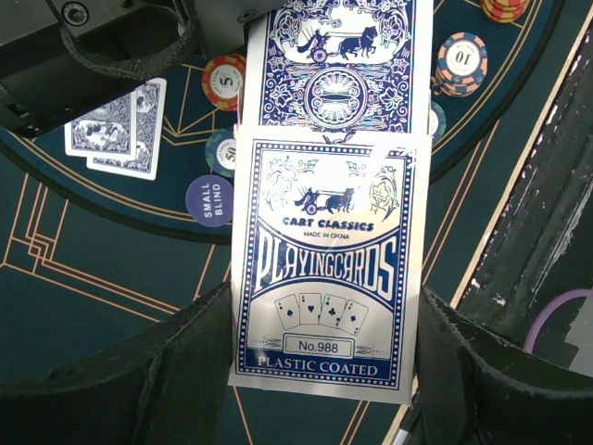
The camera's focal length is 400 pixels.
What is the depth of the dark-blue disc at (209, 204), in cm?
35.4
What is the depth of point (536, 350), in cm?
38.9
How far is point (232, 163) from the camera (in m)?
0.344
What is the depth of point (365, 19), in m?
0.127
